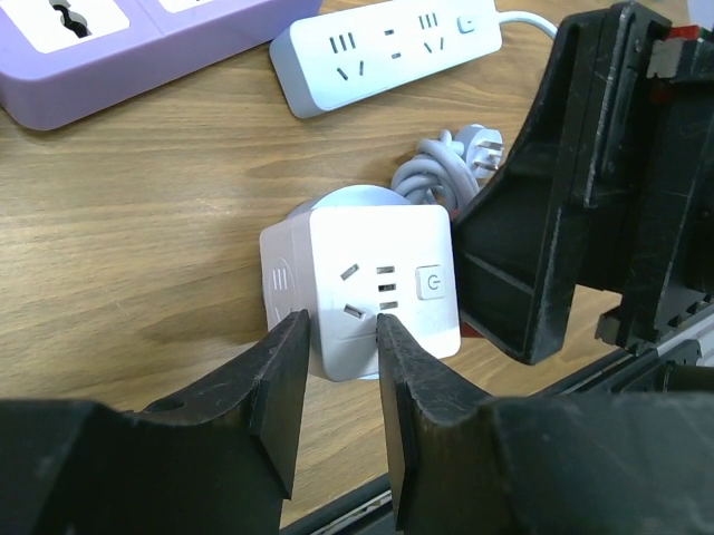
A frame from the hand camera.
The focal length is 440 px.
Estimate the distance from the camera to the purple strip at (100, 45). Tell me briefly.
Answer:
Its depth is about 15.4 cm.
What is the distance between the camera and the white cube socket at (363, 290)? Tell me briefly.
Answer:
It's roughly 14.9 cm from the lens.
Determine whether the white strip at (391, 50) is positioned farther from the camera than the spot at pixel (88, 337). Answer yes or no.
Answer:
yes
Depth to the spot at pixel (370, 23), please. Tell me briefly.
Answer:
Somewhere near 23.2 cm.
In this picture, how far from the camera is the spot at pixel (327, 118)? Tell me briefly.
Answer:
Roughly 25.0 cm.
